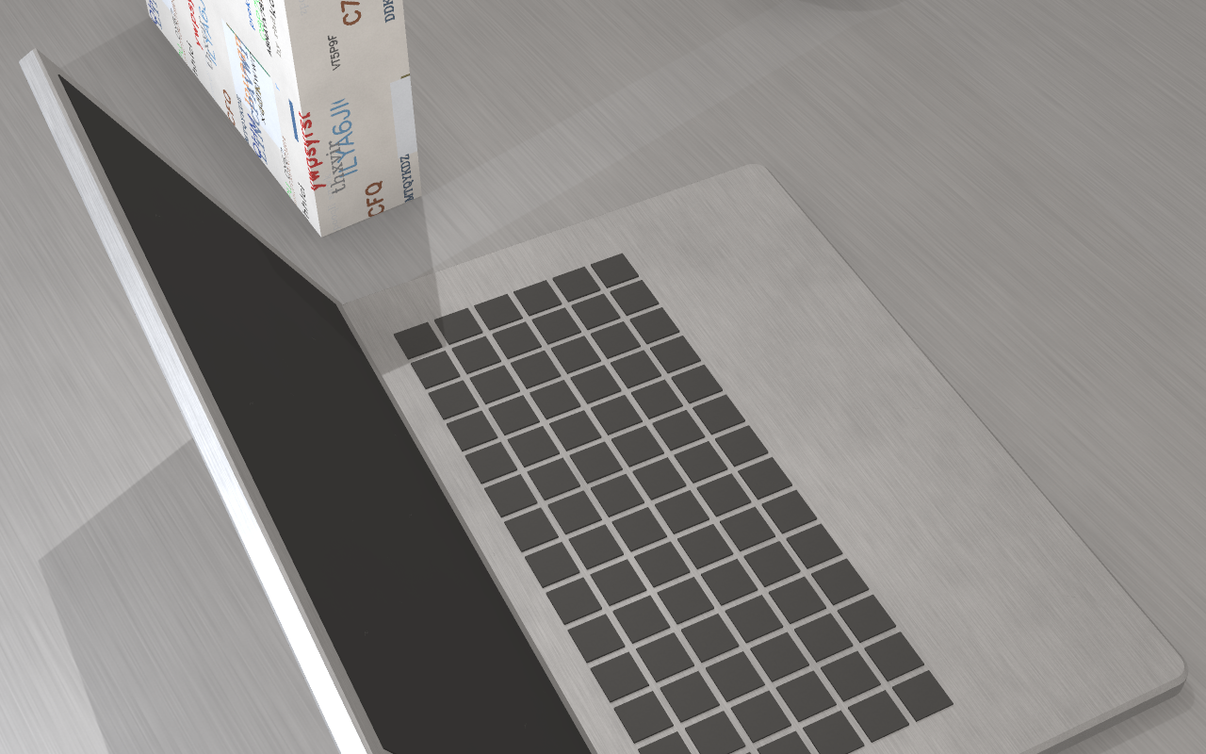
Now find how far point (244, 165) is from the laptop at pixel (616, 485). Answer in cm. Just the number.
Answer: 27.4
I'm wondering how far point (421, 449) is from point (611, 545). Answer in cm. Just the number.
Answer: 9.1
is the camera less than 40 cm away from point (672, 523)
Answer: no
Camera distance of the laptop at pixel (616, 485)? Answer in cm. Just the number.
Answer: 73.1
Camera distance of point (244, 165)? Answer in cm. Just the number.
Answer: 88.0
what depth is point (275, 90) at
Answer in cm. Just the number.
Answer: 81.0
